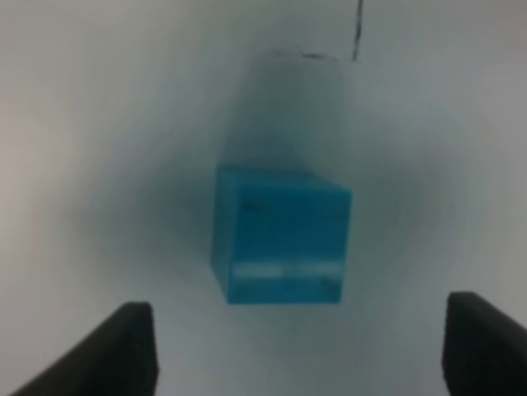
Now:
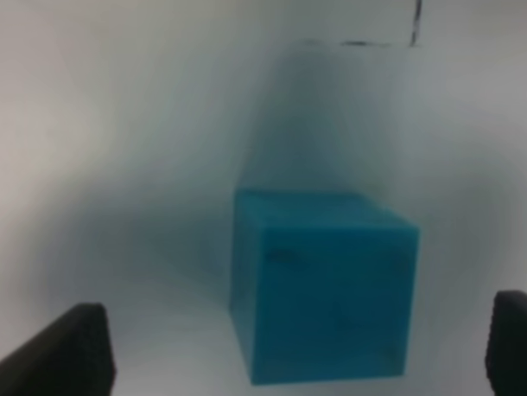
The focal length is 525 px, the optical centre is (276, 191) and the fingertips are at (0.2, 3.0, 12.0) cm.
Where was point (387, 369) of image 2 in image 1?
[326, 297]
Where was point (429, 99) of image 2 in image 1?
[368, 101]
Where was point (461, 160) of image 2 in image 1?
[393, 150]
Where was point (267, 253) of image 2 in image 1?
[242, 204]
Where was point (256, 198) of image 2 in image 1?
[233, 170]
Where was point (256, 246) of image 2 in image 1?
[235, 201]
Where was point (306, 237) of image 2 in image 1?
[271, 194]
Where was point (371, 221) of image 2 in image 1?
[318, 186]
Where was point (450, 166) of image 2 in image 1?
[384, 154]
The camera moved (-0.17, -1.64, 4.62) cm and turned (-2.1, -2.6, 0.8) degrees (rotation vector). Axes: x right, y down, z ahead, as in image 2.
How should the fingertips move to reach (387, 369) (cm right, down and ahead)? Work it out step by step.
Match in image 1: (326, 297)
Lens distortion: small
Without the rotation = (326, 297) rotated by (2.1, 2.6, -0.8) degrees = (351, 277)
Parallax in y = 277 - 369 = -92 px
Pixels from centre = 277 - 191 = 86 px
Depth = (focal length * move down - pixels from centre * move ahead) / parallax = (525 * (-1.64) - 86 * 4.62) / (-92) = (-861 - 397.32) / (-92) = -1258.32 / (-92) = 13.7 cm
Right of the camera = (x - centre x) * depth / focal length = (387 - 276) * 13.7 / 525 = 2.9 cm
Down from the camera = (y - centre y) * depth / focal length = (369 - 191) * 13.7 / 525 = 4.6 cm
Offset = (right, down, depth) - fingertips = (2.9, 4.6, 13.7) - (0.2, 3.0, 12.0) = (2.7, 1.6, 1.7) cm
Between the fingers? no
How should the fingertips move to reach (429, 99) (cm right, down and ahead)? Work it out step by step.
Match in image 1: (368, 101)
Lens distortion: small
Without the rotation = (368, 101) rotated by (2.1, 2.6, -0.8) degrees = (392, 79)
Parallax in x = 392 - 429 = -37 px
Pixels from centre = 392 - 276 = 116 px
Depth = (focal length * move right - pixels from centre * move ahead) / parallax = (525 * (-0.17) - 116 * 4.62) / (-37) = (-89.25 - 535.92) / (-37) = -625.17 / (-37) = 16.9 cm
Right of the camera = (x - centre x) * depth / focal length = (429 - 276) * 16.9 / 525 = 4.9 cm
Down from the camera = (y - centre y) * depth / focal length = (99 - 191) * 16.9 / 525 = -3.0 cm
Offset = (right, down, depth) - fingertips = (4.9, -3.0, 16.9) - (0.2, 3.0, 12.0) = (4.7, -6.0, 4.9) cm
Between the fingers? no
